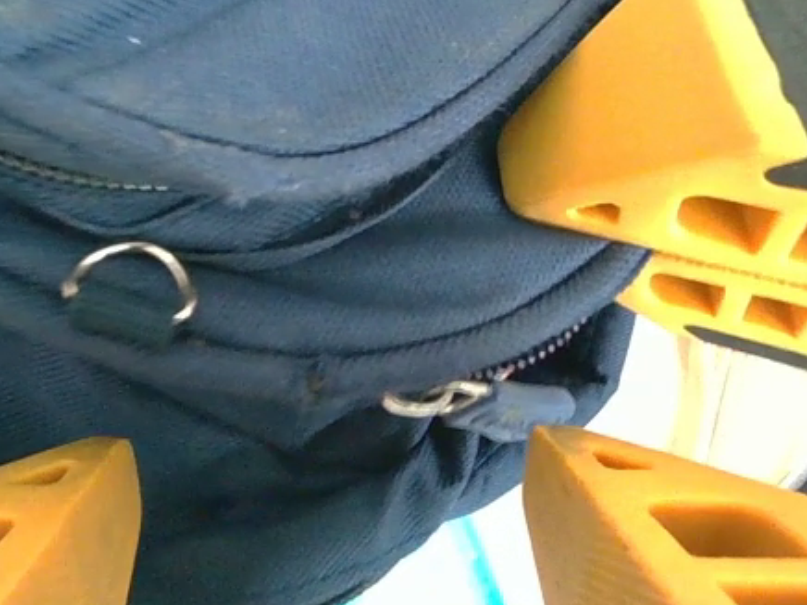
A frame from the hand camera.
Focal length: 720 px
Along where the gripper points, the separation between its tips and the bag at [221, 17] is 1.5 cm.
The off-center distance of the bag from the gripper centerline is 1.2 cm left.
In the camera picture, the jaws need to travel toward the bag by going up.
